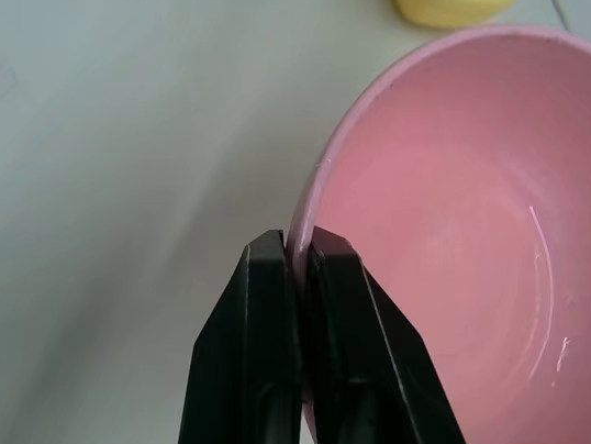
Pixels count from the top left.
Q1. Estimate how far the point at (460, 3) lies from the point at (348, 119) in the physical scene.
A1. 0.177 metres.

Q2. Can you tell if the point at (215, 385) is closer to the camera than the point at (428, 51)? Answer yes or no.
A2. Yes.

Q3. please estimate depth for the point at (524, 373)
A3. 0.154 metres.

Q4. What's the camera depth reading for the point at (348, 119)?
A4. 0.082 metres.

